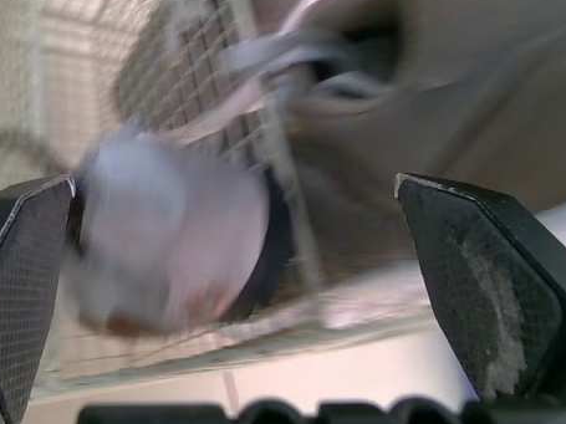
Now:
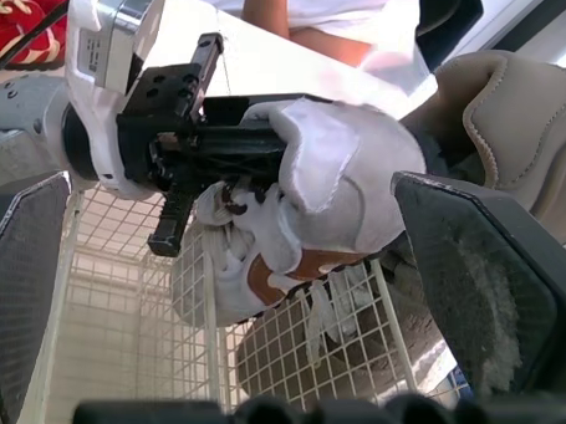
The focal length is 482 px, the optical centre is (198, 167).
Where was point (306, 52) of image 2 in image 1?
out of view
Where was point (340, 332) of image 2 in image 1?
[195, 23]
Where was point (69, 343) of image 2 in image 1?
out of view
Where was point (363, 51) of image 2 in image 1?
out of view
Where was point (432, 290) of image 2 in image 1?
on the gripper
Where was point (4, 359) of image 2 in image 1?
on the gripper
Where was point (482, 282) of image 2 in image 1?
on the gripper
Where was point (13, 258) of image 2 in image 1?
on the gripper
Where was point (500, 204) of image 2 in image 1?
on the gripper
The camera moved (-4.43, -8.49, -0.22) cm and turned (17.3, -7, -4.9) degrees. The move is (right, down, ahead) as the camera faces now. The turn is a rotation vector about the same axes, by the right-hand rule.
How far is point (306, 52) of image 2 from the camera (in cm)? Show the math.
In image 1: out of view, so can't triangulate
Depth ≈ 77.6 cm
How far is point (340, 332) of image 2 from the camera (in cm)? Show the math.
In image 1: (195, 23)
Lens distortion: small
Corrected for the turn = (195, 23) rotated by (-17.3, 7, 4.9) degrees = (259, 175)
Disparity in y = 175 − 332 = -157 px
Pixels from centre = 175 − 167 = 8 px
Depth = (focal length × move down − pixels from centre × move ahead) ÷ disparity = (482 × (-8.49) − 8 × (-0.22)) ÷ (-157) = (-4092.18 − (-1.76)) ÷ (-157) = -4090.42 ÷ (-157) = 26.1 cm
